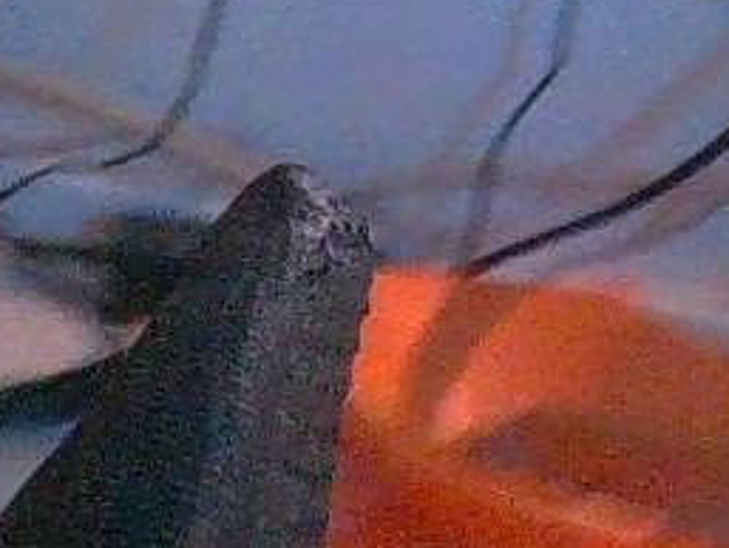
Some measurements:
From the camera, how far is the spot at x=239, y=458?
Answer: 7.1 cm
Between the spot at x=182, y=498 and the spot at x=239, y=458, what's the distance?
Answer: 0.5 cm
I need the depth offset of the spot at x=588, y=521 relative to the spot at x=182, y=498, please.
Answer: 22.8 cm
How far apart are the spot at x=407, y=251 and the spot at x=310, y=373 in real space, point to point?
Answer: 47.0 cm
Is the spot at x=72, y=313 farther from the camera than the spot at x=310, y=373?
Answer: Yes
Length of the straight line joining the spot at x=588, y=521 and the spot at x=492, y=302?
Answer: 16.5 cm
